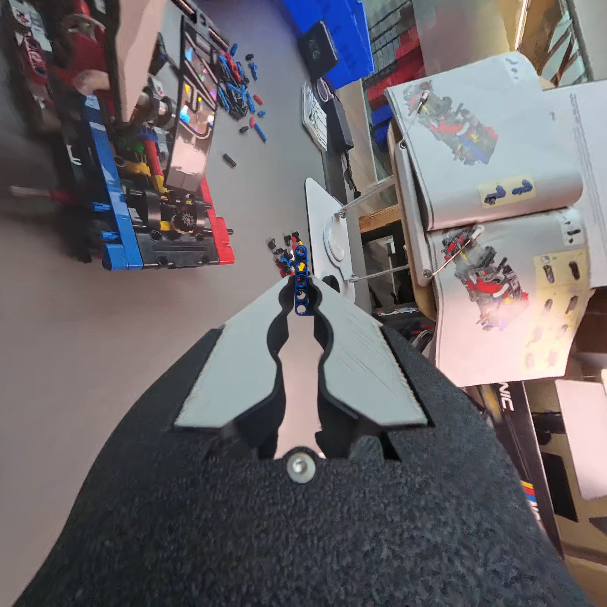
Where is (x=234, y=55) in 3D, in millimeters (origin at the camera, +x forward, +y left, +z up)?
(338, 91, 329)

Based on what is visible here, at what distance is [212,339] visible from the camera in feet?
0.29

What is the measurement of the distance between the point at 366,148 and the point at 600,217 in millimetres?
4207

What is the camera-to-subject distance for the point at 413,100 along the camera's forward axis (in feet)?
1.26

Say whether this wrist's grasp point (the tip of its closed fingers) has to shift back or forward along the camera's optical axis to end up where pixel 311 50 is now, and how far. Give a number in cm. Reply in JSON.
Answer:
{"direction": "forward", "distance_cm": 36.6}

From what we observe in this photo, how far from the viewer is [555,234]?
333mm

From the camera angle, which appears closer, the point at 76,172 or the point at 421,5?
the point at 76,172

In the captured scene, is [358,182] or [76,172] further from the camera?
[358,182]

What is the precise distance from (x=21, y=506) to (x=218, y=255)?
174 mm

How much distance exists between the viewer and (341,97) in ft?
10.35

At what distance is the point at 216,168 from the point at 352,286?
1.152 feet

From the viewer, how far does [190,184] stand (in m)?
0.17

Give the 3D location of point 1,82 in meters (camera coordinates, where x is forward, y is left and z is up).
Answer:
(0.147, 0.174, 0.128)

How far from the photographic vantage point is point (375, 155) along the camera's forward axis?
427.7 cm

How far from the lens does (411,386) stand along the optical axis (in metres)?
0.07

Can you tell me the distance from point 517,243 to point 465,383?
0.21m

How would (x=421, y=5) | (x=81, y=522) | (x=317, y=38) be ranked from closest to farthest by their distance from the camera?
(x=81, y=522) < (x=317, y=38) < (x=421, y=5)

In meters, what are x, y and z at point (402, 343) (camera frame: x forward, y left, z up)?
(0.088, -0.034, -0.014)

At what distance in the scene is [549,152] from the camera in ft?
1.11

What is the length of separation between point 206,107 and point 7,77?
118mm

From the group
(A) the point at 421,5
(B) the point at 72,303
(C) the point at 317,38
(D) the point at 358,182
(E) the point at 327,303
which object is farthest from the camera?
(A) the point at 421,5

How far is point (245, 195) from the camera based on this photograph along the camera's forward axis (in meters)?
0.31

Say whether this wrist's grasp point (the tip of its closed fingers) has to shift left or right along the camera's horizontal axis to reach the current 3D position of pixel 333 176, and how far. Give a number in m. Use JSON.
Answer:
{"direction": "right", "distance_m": 0.068}

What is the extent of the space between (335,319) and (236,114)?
1.102ft

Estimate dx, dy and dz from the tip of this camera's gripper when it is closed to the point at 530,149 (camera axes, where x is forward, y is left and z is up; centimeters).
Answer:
(18.9, -30.5, 19.3)

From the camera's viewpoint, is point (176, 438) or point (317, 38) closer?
point (176, 438)

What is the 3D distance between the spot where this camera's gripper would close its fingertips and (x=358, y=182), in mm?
3473
